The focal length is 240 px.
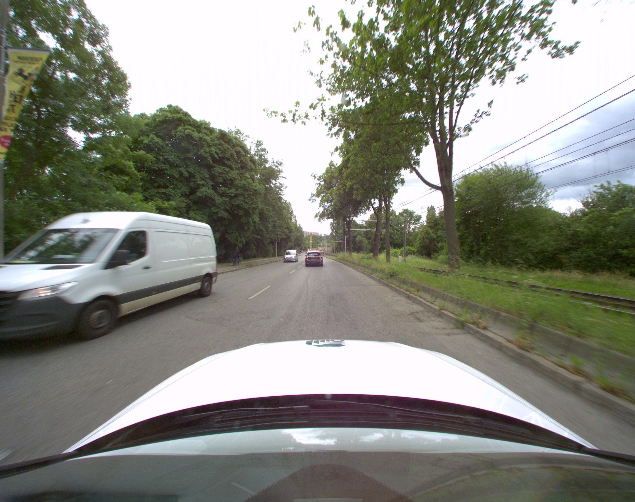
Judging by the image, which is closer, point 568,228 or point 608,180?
point 608,180

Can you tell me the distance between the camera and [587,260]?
51.9 ft

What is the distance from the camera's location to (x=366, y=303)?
6.82 metres

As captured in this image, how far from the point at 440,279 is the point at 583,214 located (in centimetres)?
1934

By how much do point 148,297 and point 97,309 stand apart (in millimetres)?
1109

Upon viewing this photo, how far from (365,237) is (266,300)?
208 feet

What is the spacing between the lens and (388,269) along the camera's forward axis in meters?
11.8

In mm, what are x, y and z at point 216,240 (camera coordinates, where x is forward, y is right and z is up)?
(9345, -4128, 368)

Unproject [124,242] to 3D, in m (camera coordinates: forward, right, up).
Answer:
(6.55, -5.45, 0.18)

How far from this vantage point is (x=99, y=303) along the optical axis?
14.6ft

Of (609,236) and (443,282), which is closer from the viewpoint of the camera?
(443,282)

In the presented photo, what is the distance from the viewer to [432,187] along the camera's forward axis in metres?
10.4

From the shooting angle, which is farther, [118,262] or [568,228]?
[568,228]

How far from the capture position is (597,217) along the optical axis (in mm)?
14976

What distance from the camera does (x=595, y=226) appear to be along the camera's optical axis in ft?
48.5

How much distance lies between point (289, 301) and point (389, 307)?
2907mm

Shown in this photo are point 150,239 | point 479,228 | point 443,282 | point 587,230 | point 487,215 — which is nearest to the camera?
point 150,239

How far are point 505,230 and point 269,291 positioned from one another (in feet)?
82.3

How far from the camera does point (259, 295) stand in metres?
8.13

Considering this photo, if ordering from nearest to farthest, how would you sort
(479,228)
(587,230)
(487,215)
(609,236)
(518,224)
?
(609,236), (587,230), (518,224), (479,228), (487,215)

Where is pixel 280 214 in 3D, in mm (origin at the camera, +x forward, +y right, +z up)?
(44890, -7901, 6480)

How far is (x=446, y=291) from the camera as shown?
642cm

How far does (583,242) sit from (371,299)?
60.3 ft
